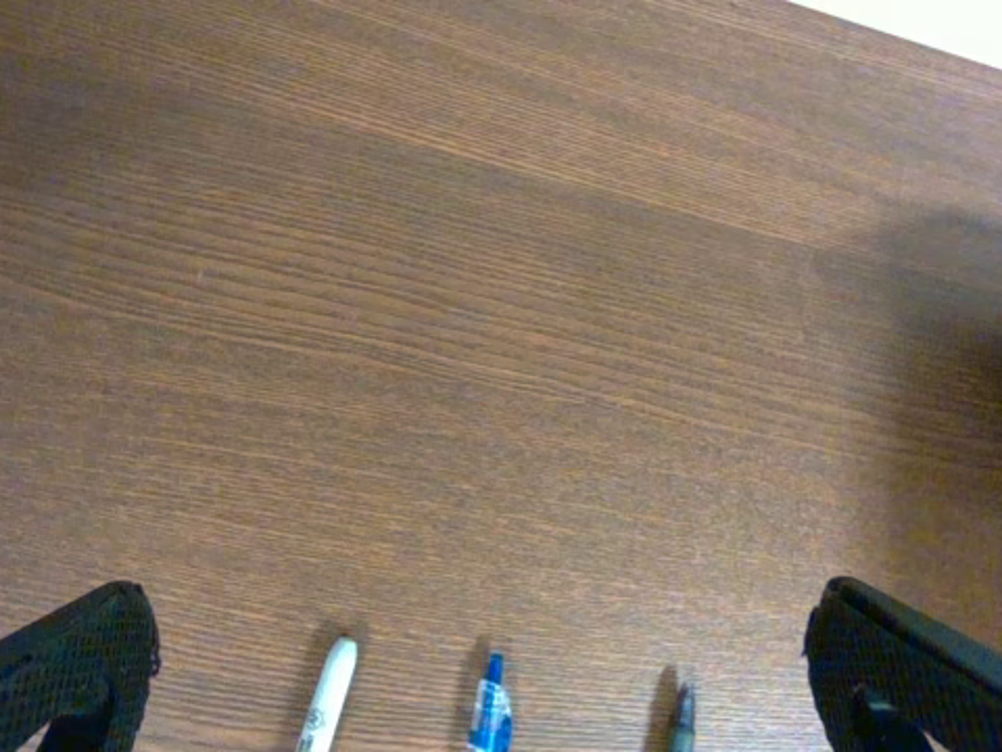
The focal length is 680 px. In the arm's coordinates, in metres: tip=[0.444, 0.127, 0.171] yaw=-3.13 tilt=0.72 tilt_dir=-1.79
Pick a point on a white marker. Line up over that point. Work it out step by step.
White marker: pixel (335, 679)
Going straight down, the gripper lands at: (399, 570)
Gap right in the image ≈ -0.022 m
Gap up in the image ≈ -0.039 m
Image right, in the arm's axes = (cos(yaw), sin(yaw)) = (cos(-3.13), sin(-3.13)) = (-1.000, -0.012)
Image up, in the arm's axes = (-sin(yaw), cos(yaw)) = (0.012, -1.000)
Move = gap right * image right + gap up * image up = -0.022 * (-1.000, -0.012) + (-0.039) * (0.012, -1.000) = (0.022, 0.039) m
New position = tip + move = (0.444, 0.127) + (0.022, 0.039) = (0.466, 0.166) m
Distance to move = sqrt(0.022^2 + 0.039^2) = 0.045 m
Already lined up (within 0.02 m)? 0.045 >= 0.02, so no
